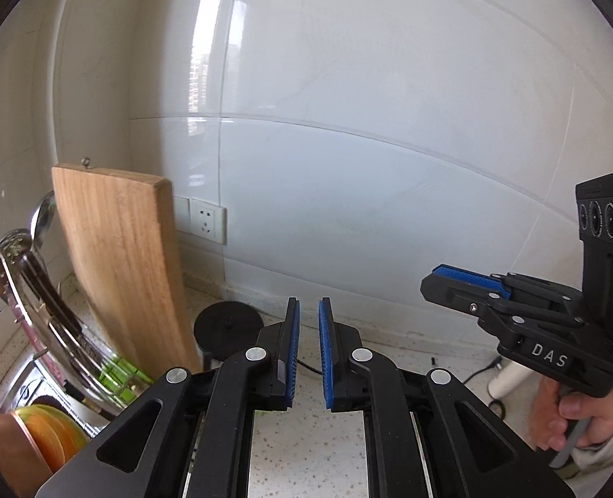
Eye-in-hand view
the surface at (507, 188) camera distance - 31.9 cm
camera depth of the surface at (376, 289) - 49.6 cm
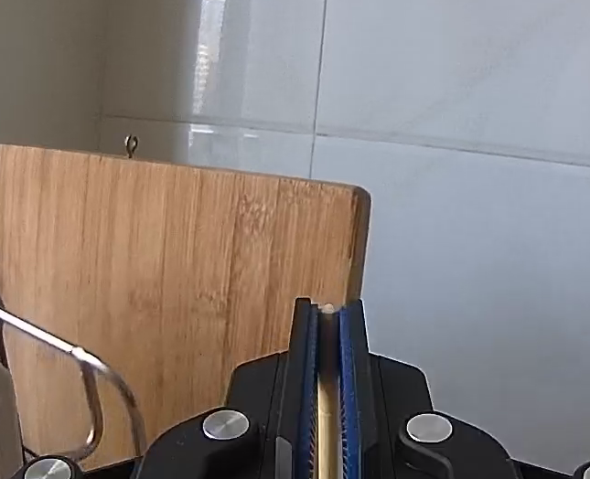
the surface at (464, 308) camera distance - 49.1 cm
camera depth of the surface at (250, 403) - 9.3 cm
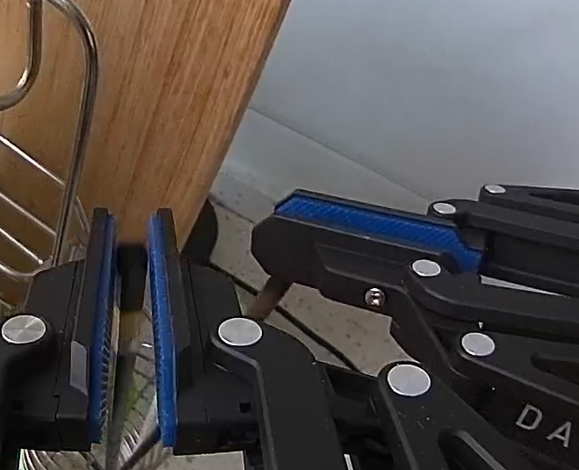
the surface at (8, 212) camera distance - 29.7 cm
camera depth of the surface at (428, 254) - 13.3 cm
